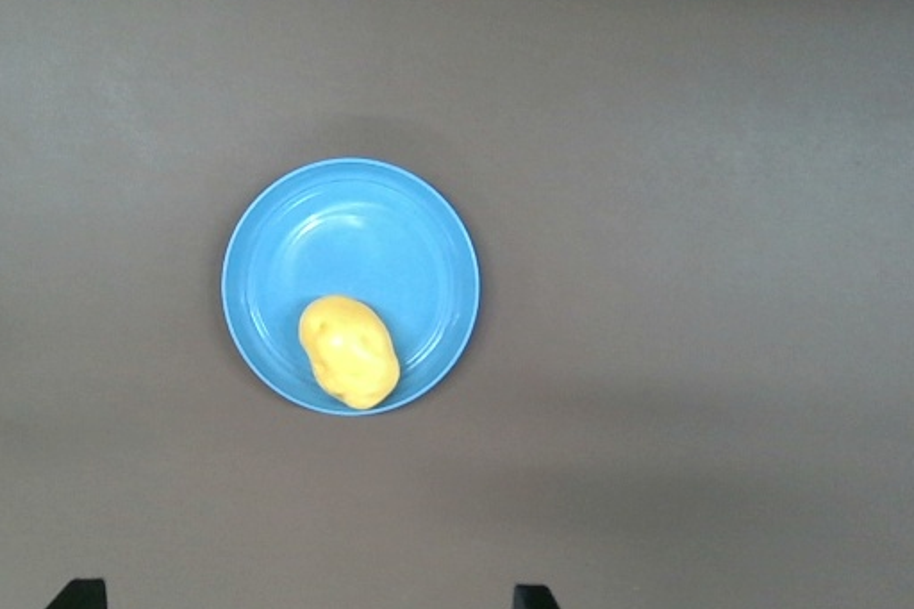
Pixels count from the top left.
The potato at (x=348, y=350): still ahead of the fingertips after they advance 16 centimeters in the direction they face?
yes
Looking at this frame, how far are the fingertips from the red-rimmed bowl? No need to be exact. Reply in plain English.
I can't answer that: there isn't a red-rimmed bowl in the photo.
